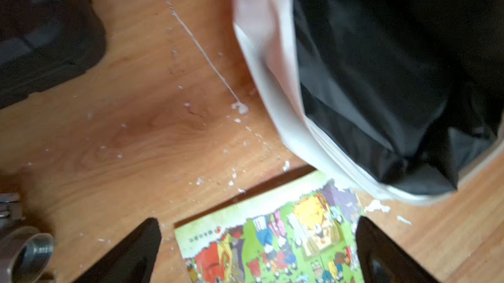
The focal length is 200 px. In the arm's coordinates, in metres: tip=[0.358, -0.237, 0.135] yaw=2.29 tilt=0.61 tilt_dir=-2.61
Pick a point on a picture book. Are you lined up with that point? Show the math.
Picture book: at (272, 247)
Going straight down, the gripper lands at: (239, 180)
Offset right in the image ≈ 0.034 m
Offset up in the image ≈ -0.063 m
Image right, in the arm's axes = (cos(yaw), sin(yaw)) = (cos(2.29), sin(2.29)) = (-0.659, 0.752)
Image up, in the arm's axes = (-sin(yaw), cos(yaw)) = (-0.752, -0.659)
Move = offset right × image right + offset up × image up = 0.034 × (-0.659, 0.752) + (-0.063) × (-0.752, -0.659) = (0.025, 0.067) m
Goal = tip + move = (0.358, -0.237) + (0.025, 0.067) = (0.383, -0.170) m
Length of the move = √(0.025² + 0.067²) = 0.072 m
Lined up (within 0.02 m)? 0.072 ≥ 0.02, so no
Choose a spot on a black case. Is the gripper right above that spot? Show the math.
Black case: at (35, 39)
Going straight down, the gripper lands at: (239, 180)
Offset right in the image ≈ -0.147 m
Offset up in the image ≈ 0.104 m
Image right, in the arm's axes = (cos(yaw), sin(yaw)) = (cos(2.29), sin(2.29)) = (-0.659, 0.752)
Image up, in the arm's axes = (-sin(yaw), cos(yaw)) = (-0.752, -0.659)
Move = offset right × image right + offset up × image up = -0.147 × (-0.659, 0.752) + 0.104 × (-0.752, -0.659) = (0.019, -0.179) m
Goal = tip + move = (0.358, -0.237) + (0.019, -0.179) = (0.377, -0.416) m
Length of the move = √(0.019² + (-0.179)²) = 0.180 m
Lined up (within 0.02 m)? 0.180 ≥ 0.02, so no
